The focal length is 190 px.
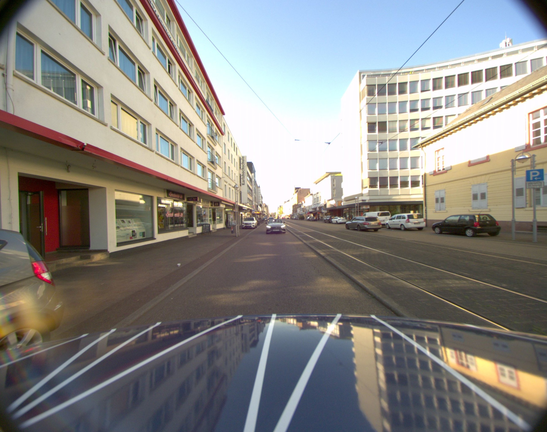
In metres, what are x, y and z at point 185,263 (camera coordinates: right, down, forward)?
(-3.36, 1.71, 7.25)

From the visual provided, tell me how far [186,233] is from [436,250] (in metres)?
15.1

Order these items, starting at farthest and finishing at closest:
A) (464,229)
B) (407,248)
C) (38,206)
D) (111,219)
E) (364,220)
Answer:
(364,220) → (464,229) → (407,248) → (111,219) → (38,206)

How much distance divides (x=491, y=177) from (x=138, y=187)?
2356 cm

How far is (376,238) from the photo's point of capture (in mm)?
12511

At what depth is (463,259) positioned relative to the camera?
6605mm

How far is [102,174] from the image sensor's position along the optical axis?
709 centimetres

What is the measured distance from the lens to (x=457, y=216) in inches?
679

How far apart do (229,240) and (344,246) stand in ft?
26.5

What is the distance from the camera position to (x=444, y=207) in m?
18.5

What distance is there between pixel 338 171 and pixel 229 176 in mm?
39522

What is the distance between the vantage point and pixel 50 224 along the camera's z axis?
7385mm

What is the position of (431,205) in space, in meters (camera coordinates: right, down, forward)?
(16.30, -1.34, 19.97)

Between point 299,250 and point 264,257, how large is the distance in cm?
205

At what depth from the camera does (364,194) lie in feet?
115

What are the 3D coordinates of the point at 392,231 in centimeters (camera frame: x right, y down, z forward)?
(1195, 131, 1943)

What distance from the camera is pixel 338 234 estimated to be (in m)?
15.9

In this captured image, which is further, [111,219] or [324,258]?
[111,219]

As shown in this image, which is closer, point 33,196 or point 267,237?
point 33,196

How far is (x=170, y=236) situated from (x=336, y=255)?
10232 millimetres

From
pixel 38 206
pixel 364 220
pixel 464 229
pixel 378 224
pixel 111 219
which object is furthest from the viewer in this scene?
pixel 364 220

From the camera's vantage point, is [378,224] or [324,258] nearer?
[324,258]

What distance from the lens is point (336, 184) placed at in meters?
53.5
